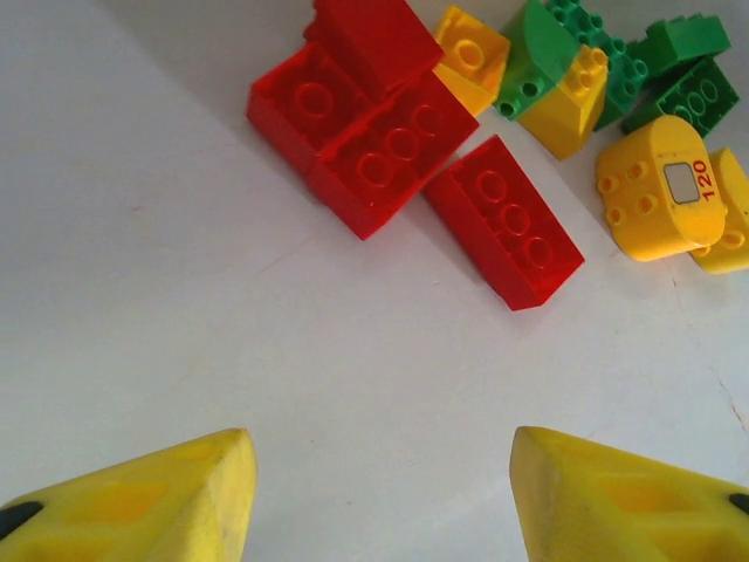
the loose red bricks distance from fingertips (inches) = 4.2
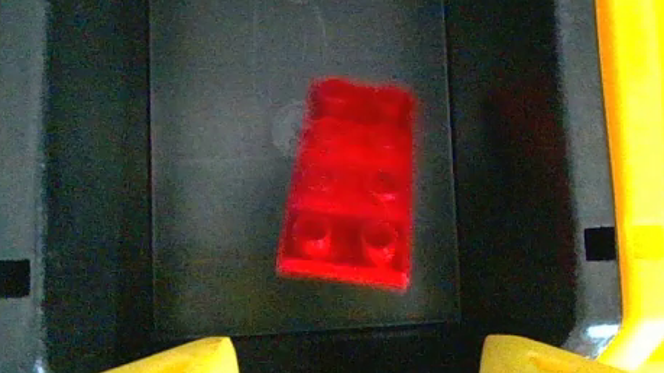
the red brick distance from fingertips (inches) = 2.7
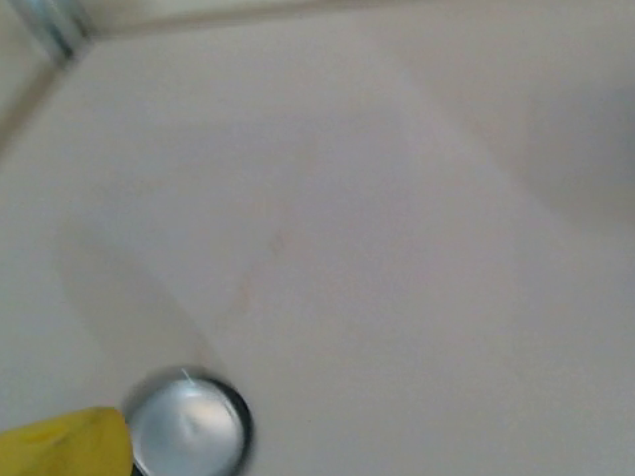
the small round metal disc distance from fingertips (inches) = 4.5
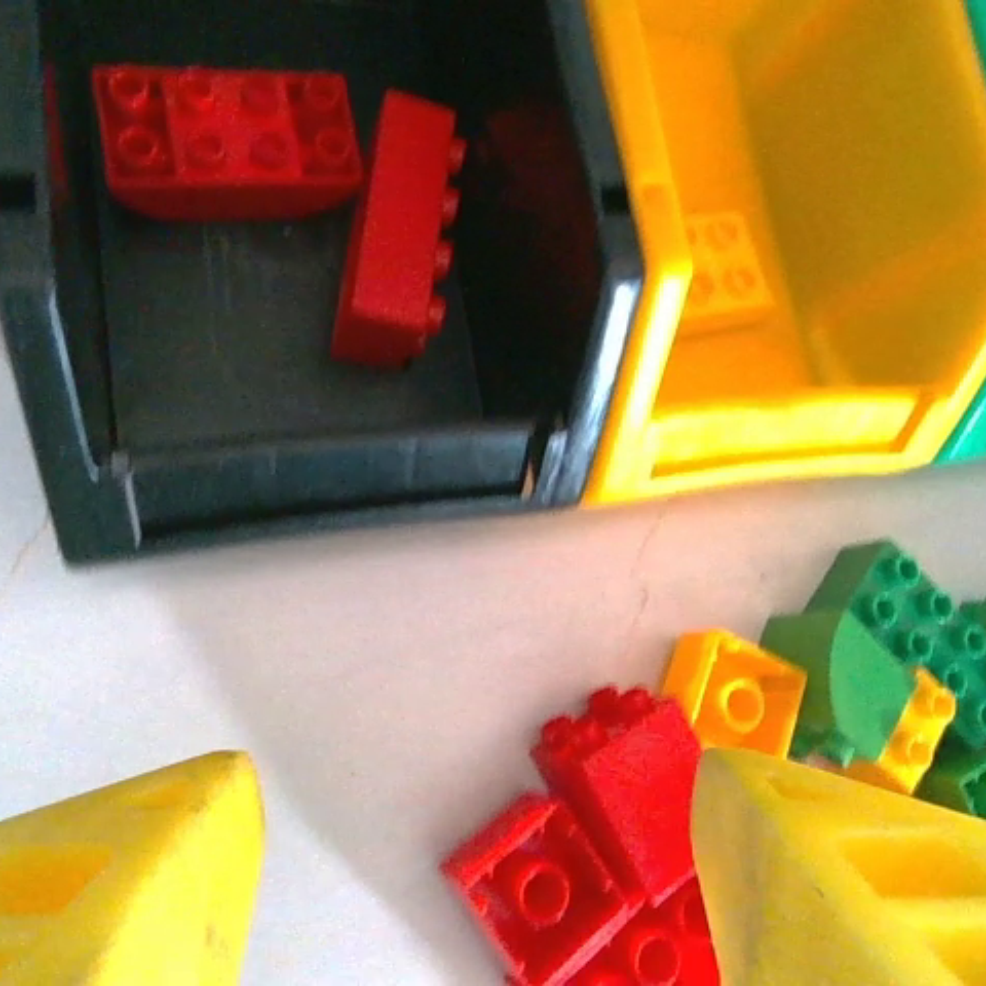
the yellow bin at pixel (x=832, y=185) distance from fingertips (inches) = 9.4
